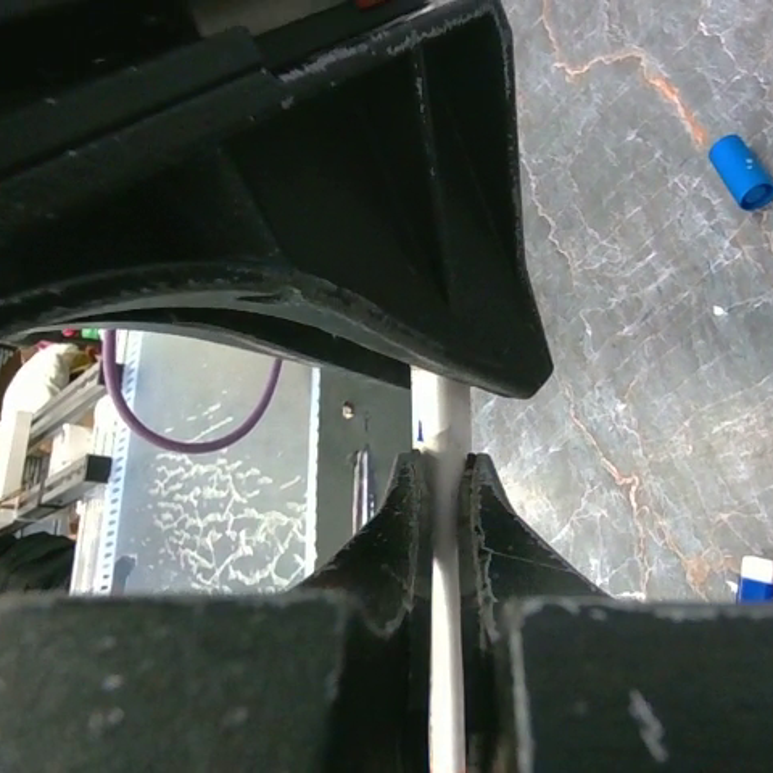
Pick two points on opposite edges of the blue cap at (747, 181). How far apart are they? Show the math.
True size: about 3.4 cm
Edges: (717, 140), (765, 205)
Apparent size = sqrt((765 - 717)^2 + (205 - 140)^2) = 81 px
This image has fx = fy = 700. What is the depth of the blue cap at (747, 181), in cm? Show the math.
Depth = focal length * true size / apparent size = 700 * 3.4 / 81 = 29.4 cm
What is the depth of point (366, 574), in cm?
8.3
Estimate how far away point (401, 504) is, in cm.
11.0
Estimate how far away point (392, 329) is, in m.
0.118
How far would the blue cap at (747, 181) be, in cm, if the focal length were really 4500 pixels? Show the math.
Depth = focal length * true size / apparent size = 4500 * 3.4 / 81 = 188.9 cm
